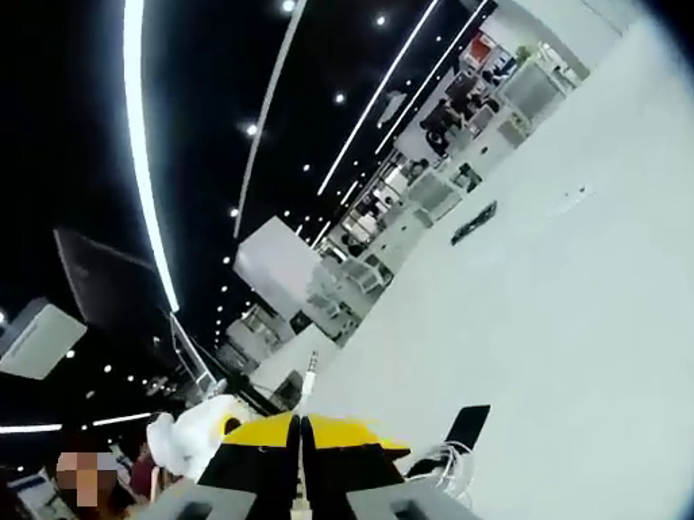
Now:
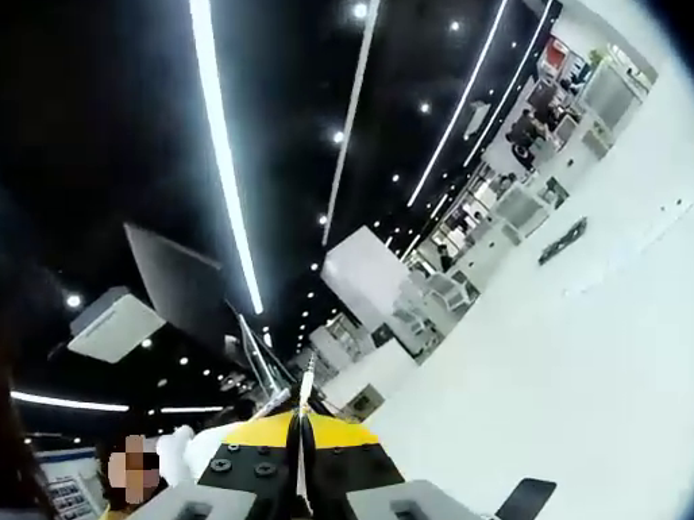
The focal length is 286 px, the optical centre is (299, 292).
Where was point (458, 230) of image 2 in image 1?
[368, 215]
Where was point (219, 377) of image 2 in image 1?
[143, 382]
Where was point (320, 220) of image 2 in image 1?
[231, 213]
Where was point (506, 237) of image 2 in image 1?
[418, 220]
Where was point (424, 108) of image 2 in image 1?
[339, 99]
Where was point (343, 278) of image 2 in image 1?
[256, 270]
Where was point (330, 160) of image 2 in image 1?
[242, 152]
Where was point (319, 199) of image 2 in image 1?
[230, 191]
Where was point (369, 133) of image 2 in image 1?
[280, 123]
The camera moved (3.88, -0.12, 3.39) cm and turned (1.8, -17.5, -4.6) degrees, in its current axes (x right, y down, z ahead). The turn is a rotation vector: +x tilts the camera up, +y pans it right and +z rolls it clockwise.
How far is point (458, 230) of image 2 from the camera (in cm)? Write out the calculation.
In image 1: (368, 215)
Lens distortion: too large to triangulate
Depth by eye ≈ 468.9 cm
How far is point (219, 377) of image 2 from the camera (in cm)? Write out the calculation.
In image 1: (143, 382)
Lens distortion: too large to triangulate
Depth by eye ≈ 564.9 cm
